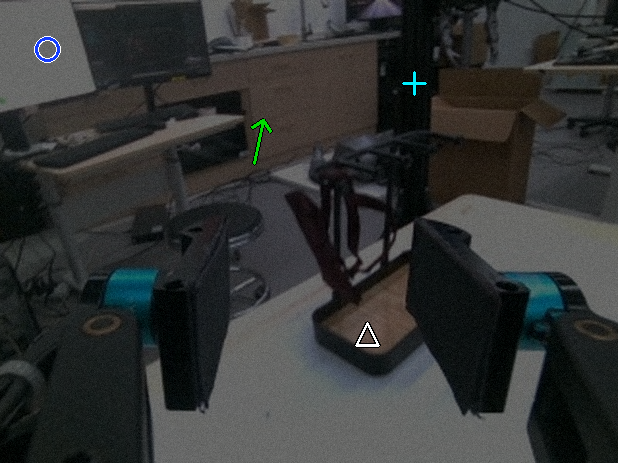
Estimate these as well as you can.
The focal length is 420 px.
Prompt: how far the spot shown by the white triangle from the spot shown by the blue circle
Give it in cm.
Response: 152.1 centimetres

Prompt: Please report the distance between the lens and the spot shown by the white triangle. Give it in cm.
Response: 44.9 centimetres

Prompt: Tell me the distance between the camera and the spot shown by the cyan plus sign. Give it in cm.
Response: 146.5 centimetres

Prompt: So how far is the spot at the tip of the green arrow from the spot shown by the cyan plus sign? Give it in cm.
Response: 171.8 centimetres

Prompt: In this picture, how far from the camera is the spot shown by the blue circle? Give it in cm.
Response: 136.5 centimetres

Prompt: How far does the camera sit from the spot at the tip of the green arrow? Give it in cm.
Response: 300.9 centimetres

